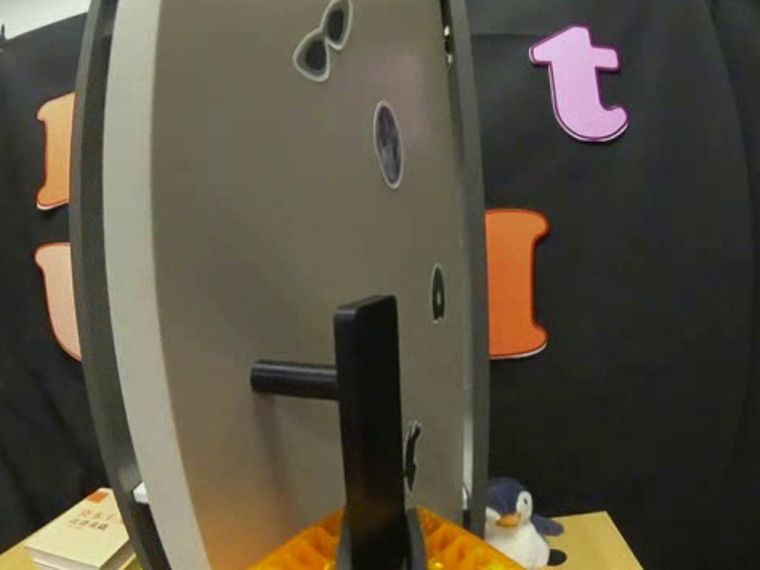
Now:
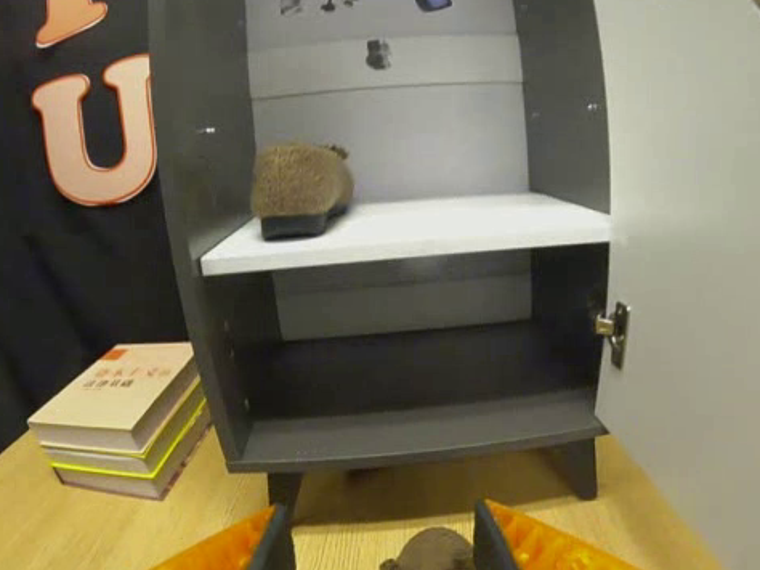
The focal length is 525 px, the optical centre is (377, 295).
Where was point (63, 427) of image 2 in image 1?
[48, 554]
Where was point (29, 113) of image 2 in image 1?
[33, 268]
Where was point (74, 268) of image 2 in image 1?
[72, 407]
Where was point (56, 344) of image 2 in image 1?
[56, 465]
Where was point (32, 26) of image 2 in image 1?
[34, 183]
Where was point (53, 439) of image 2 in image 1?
[41, 558]
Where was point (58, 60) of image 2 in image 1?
[54, 225]
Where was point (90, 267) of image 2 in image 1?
[86, 407]
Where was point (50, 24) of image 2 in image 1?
[48, 186]
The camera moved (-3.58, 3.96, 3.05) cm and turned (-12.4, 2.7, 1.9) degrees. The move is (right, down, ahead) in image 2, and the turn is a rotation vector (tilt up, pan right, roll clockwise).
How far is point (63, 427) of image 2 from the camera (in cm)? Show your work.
Same point in image 1: (48, 554)
Lens distortion: too large to triangulate
Depth by eye ≈ 14.4 cm
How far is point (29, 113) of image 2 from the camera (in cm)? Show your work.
Same point in image 1: (33, 268)
Lens distortion: too large to triangulate
Depth by eye ≈ 20.9 cm
